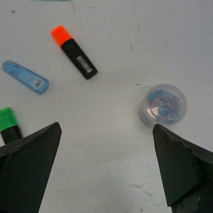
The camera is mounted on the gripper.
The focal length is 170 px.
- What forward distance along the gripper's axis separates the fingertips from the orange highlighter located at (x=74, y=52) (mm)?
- ~173 millimetres.
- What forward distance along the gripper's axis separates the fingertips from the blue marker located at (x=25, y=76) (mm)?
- ~136 millimetres.
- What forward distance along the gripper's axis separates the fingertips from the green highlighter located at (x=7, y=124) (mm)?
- ~65 millimetres.
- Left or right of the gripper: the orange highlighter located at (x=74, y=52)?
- Left.
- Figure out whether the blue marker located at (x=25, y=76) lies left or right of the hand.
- Left.
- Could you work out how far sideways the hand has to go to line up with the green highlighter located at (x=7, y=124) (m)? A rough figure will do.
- Left by 0.16 metres.
